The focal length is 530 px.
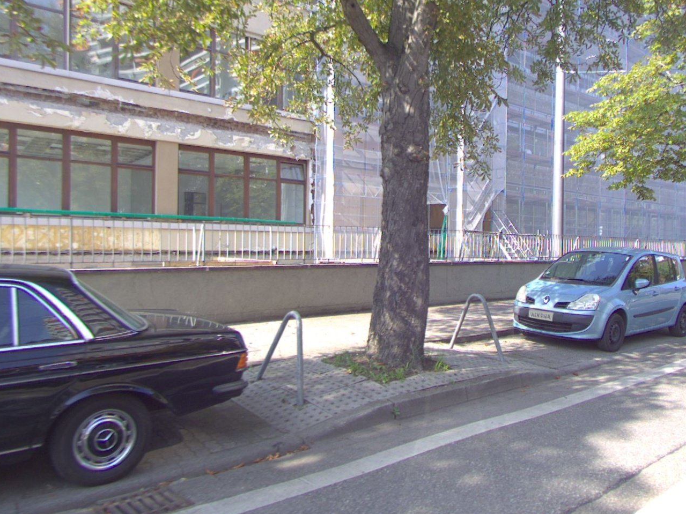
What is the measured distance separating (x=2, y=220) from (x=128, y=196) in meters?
7.66

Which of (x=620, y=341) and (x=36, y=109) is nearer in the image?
(x=620, y=341)

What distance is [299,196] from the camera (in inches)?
873

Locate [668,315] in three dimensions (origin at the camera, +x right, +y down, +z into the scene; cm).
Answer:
(572, 99, 915)

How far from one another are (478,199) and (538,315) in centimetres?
1534

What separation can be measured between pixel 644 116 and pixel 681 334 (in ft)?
16.8

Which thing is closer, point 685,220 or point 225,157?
point 225,157

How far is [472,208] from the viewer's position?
26.7m

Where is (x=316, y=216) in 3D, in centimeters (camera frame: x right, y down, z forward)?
(-100, -149, 2049)

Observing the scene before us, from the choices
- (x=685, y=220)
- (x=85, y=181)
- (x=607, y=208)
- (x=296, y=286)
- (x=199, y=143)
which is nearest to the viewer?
(x=296, y=286)

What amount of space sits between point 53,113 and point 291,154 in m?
7.89

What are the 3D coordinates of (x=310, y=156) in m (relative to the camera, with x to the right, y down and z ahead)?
(-1.27, -3.79, 20.90)

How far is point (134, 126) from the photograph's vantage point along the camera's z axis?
669 inches

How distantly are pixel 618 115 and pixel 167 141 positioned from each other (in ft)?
44.6

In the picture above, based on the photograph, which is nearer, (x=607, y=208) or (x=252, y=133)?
(x=252, y=133)

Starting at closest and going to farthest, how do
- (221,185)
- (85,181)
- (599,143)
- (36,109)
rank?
1. (599,143)
2. (36,109)
3. (85,181)
4. (221,185)

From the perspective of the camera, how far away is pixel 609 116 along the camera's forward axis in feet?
49.1

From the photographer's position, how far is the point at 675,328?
954 centimetres

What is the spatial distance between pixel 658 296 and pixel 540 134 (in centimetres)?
2021

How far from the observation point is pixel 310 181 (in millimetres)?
20936

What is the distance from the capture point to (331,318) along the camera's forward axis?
999 centimetres

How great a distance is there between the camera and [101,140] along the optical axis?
17216 millimetres

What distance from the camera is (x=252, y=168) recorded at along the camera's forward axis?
888 inches
